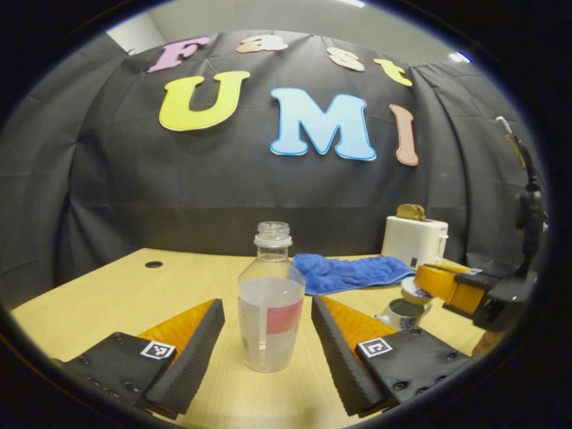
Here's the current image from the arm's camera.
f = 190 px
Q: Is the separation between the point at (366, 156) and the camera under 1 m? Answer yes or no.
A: Yes.
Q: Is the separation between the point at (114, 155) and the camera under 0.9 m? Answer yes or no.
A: Yes.
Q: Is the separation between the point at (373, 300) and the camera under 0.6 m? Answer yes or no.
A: Yes.
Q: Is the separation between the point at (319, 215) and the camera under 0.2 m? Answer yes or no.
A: No.
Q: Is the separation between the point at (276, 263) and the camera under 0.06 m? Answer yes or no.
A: No.
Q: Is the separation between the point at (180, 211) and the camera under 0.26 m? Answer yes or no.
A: No.
